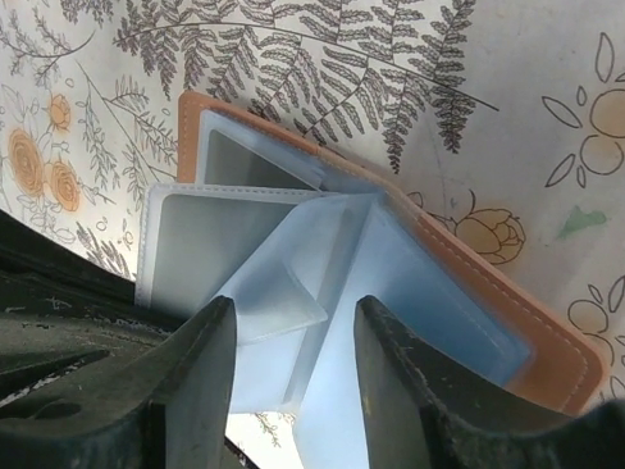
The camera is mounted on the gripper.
Checking point (x=320, y=359) against point (x=227, y=340), the one with less depth is point (x=227, y=340).
In this image, the depth of point (x=322, y=347) is roughly 18.4 cm.
Point (x=206, y=292) lies at roughly 16.0 cm from the camera.
The camera depth at point (x=329, y=440) is 18.5 cm.
